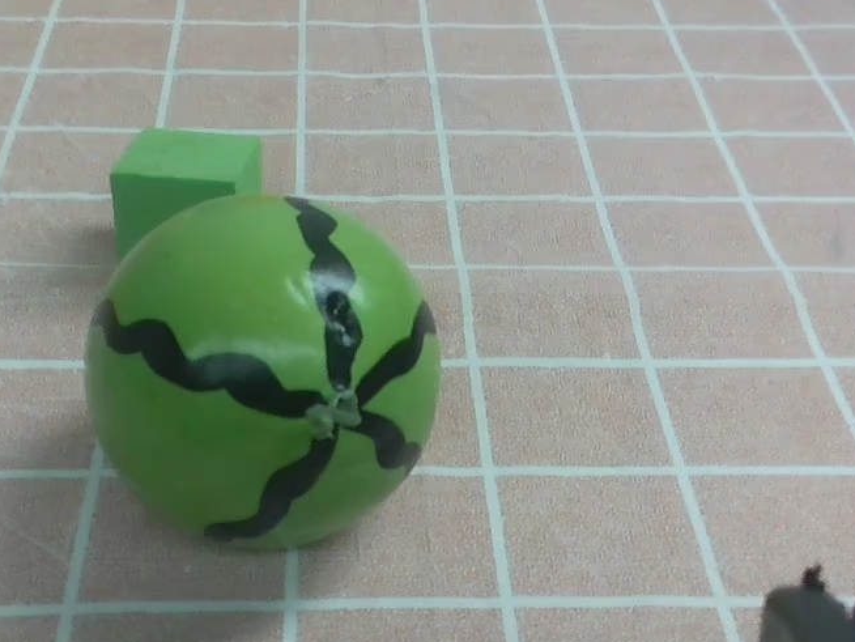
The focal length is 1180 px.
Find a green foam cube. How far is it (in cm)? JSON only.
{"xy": [182, 178], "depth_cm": 31.8}
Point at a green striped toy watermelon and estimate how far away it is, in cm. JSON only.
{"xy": [263, 371], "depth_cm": 22.6}
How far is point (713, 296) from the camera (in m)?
0.347
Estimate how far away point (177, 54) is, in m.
0.449
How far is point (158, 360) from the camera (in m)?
0.230
